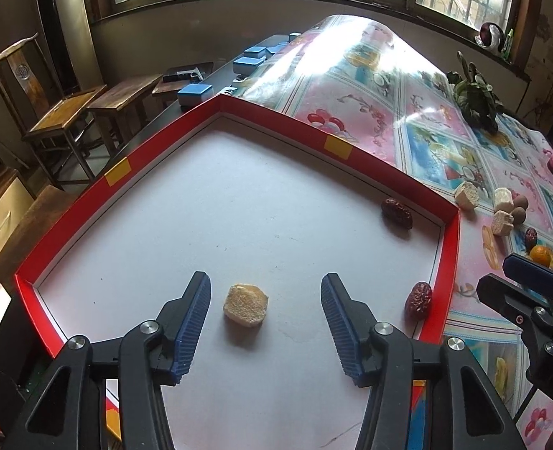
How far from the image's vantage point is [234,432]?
110mm

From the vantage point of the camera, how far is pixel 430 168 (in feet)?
0.851

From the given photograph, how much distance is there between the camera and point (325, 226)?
0.632 ft

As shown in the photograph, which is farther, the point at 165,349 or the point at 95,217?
the point at 95,217

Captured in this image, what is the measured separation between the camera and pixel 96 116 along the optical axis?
3.156ft

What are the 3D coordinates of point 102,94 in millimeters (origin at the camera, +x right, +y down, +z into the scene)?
(-911, -682, 998)

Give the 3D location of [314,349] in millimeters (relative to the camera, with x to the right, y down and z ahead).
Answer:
(23, 75, 142)

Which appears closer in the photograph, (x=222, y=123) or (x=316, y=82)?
(x=222, y=123)

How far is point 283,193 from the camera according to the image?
0.206 meters

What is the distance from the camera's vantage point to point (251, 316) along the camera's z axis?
0.448ft

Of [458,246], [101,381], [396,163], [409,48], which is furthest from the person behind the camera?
[409,48]

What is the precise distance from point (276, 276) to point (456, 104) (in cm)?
51.3

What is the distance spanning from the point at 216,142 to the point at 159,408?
8.94 inches

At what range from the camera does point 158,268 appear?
0.527 feet

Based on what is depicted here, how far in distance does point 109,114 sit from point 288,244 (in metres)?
1.182

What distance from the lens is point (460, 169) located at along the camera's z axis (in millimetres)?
264

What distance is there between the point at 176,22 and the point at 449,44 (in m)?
1.434

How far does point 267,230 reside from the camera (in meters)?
0.186

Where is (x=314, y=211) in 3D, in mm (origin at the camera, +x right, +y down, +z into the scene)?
(29, -11, 200)

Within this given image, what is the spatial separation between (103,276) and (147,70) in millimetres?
1676

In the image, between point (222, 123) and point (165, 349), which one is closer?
point (165, 349)

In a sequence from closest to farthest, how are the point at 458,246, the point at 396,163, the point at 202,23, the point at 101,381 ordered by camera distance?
the point at 101,381
the point at 458,246
the point at 396,163
the point at 202,23

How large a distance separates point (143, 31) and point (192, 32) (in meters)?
0.347
